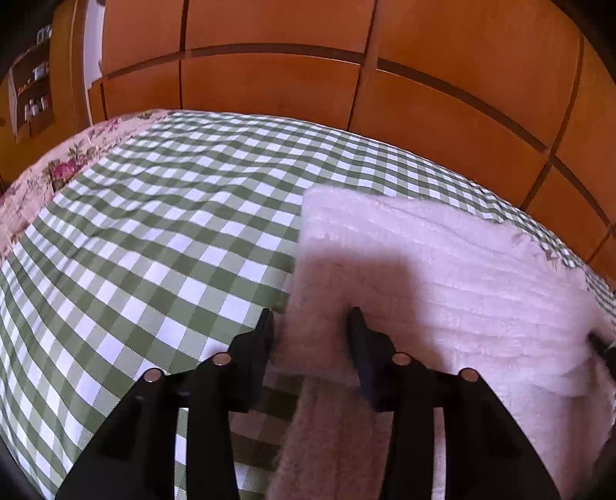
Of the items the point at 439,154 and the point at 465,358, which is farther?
the point at 439,154

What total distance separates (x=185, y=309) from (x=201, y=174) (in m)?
0.153

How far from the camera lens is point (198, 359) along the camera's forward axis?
0.353ft

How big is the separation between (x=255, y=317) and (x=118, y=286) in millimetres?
95

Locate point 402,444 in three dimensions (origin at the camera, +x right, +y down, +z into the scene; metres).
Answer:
(0.024, 0.048, 0.043)

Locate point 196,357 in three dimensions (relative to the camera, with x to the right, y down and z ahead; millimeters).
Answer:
(-59, 53, 108)

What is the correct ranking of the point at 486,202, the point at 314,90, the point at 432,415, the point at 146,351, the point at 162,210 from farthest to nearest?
the point at 314,90
the point at 486,202
the point at 162,210
the point at 146,351
the point at 432,415

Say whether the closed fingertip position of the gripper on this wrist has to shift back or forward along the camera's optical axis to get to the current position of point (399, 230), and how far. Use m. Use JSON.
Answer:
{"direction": "forward", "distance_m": 0.030}

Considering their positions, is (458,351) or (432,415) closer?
(432,415)

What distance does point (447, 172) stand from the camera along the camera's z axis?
303mm

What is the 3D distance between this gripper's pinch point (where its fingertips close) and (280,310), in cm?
1.7

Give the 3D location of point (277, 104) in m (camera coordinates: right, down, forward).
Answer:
(-0.058, -0.286, 0.375)

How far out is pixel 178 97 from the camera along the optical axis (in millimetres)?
388

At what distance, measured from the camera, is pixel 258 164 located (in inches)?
9.38

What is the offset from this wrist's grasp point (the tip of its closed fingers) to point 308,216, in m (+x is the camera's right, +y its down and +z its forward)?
(0.001, -0.063, 0.027)

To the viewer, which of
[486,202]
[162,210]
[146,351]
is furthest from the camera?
[486,202]

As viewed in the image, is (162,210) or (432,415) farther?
(162,210)

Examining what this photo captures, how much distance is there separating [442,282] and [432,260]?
0.018 meters

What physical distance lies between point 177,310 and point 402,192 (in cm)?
24.2

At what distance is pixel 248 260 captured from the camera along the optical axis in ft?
0.508

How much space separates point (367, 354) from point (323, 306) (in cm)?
4.0

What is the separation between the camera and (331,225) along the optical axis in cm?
15.3

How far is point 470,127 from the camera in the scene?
29.4 centimetres

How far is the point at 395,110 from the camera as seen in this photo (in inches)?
13.02

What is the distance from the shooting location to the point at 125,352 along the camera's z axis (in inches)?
3.69

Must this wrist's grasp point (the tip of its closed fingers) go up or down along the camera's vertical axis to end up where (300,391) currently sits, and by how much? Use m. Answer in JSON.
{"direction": "down", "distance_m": 0.033}

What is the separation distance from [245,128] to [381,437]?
1.163 feet
